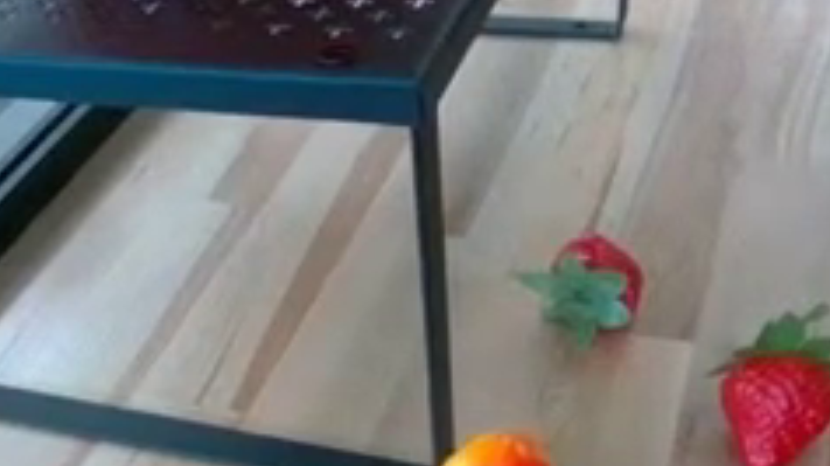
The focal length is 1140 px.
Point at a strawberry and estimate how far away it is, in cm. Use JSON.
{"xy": [782, 373], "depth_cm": 32.3}
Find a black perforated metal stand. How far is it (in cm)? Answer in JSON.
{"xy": [302, 5], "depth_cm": 28.9}
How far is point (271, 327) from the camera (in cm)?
41.3
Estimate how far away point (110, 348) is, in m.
0.415
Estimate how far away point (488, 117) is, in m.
0.501
